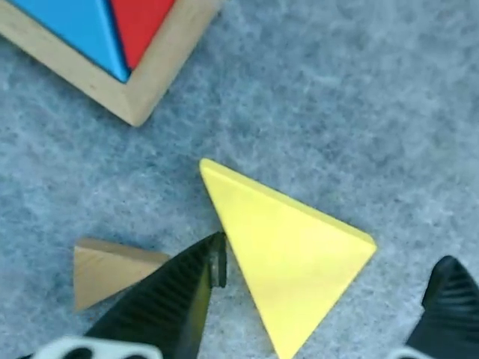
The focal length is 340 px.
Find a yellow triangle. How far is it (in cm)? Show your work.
Position in the image: (300, 257)
Endpoints: (238, 262), (338, 220)
Apparent size = √((338 − 238)² + (262 − 220)²) = 108 px
Physical size ≈ 3.7 cm
Distance from the camera = focal length × physical size / apparent size = 340 × 3.7 / 108 = 11.6 cm
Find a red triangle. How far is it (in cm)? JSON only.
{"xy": [138, 18], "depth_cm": 9.0}
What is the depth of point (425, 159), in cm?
11.1
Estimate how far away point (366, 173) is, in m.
0.114
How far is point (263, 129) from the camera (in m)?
0.109
